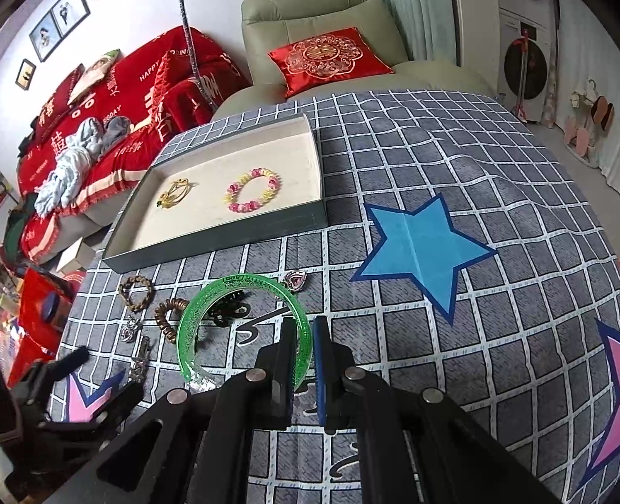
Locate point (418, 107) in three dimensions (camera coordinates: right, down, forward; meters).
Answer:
(0.194, -0.257, 0.370)

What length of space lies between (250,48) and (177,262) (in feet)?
4.059

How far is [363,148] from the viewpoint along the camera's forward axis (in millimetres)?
311

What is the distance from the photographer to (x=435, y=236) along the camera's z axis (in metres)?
0.210

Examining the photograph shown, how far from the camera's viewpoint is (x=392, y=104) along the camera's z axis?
0.379 metres

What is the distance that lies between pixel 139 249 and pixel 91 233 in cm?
158.1

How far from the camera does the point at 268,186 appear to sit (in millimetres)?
284

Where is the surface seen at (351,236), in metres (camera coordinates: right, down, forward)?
(0.038, -0.014, 0.230)

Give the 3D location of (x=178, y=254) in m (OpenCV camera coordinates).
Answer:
(-0.144, 0.002, 0.254)

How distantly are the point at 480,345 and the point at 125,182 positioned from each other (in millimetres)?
1346

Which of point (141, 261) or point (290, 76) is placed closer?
point (141, 261)

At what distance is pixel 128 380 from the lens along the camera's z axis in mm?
182

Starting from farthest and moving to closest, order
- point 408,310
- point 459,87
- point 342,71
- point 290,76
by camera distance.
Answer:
point 290,76
point 342,71
point 459,87
point 408,310

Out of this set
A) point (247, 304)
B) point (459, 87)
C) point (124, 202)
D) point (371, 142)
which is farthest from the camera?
point (124, 202)

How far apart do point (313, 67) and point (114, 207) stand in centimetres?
119.4

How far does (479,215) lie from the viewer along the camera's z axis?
214 millimetres

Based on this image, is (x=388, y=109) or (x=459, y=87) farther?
(x=459, y=87)

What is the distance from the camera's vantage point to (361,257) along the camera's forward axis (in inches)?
8.46

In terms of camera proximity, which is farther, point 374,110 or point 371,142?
point 374,110

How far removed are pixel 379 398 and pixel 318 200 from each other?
175 mm

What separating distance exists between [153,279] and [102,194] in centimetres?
118.6

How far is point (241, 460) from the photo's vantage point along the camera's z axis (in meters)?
0.040

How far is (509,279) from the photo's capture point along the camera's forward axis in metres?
0.169
